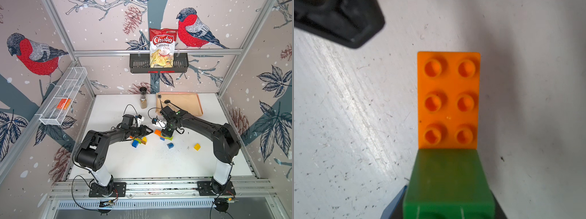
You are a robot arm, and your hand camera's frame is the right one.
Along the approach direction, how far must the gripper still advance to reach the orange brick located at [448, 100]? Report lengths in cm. About 1.7 centimeters.
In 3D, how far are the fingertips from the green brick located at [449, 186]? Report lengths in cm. About 3.0 centimeters.
